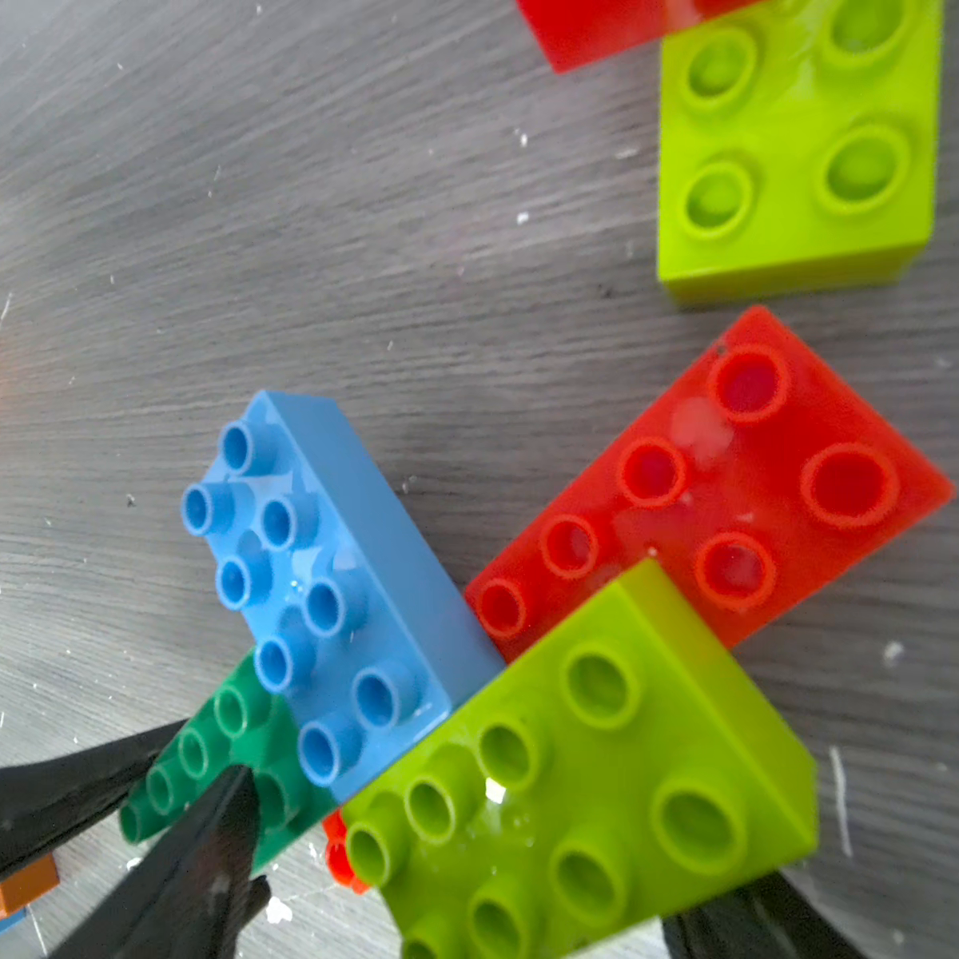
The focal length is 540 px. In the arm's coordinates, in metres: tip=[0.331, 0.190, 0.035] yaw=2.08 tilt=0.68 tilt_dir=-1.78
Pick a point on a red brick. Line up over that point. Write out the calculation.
Red brick: at (718, 491)
Where the gripper would land: (465, 789)
Offset right in the image ≈ 0.039 m
Offset up in the image ≈ 0.050 m
Image right, in the arm's axes = (cos(yaw), sin(yaw)) = (cos(2.08), sin(2.08)) = (-0.487, 0.873)
Image up, in the arm's axes = (-sin(yaw), cos(yaw)) = (-0.873, -0.487)
Move = offset right × image right + offset up × image up = 0.039 × (-0.487, 0.873) + 0.050 × (-0.873, -0.487) = (-0.063, 0.010) m
Target = tip + move = (0.331, 0.190) + (-0.063, 0.010) = (0.268, 0.200) m
Distance to move = √((-0.063)² + 0.010²) = 0.064 m
Lined up before moving (within 0.02 m)? 0.064 ≥ 0.02, so no
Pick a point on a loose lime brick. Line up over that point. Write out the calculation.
Loose lime brick: at (793, 157)
Where the gripper would land: (465, 789)
Offset right in the image ≈ 0.047 m
Offset up in the image ≈ 0.092 m
Image right, in the arm's axes = (cos(yaw), sin(yaw)) = (cos(2.08), sin(2.08)) = (-0.487, 0.873)
Image up, in the arm's axes = (-sin(yaw), cos(yaw)) = (-0.873, -0.487)
Move = offset right × image right + offset up × image up = 0.047 × (-0.487, 0.873) + 0.092 × (-0.873, -0.487) = (-0.103, -0.004) m
Target = tip + move = (0.331, 0.190) + (-0.103, -0.004) = (0.228, 0.186) m
Distance to move = √((-0.103)² + (-0.004)²) = 0.103 m
Lined up before moving (within 0.02 m)? 0.103 ≥ 0.02, so no
